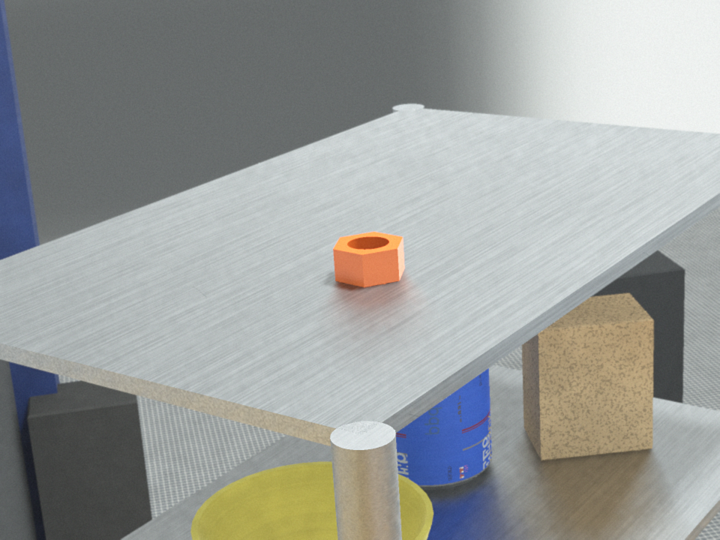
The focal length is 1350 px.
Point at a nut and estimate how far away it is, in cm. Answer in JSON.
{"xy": [369, 259], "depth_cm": 52.4}
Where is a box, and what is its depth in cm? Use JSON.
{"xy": [591, 380], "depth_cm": 71.8}
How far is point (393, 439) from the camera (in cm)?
40.0
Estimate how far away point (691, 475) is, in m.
0.704
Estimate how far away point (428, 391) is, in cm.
43.1
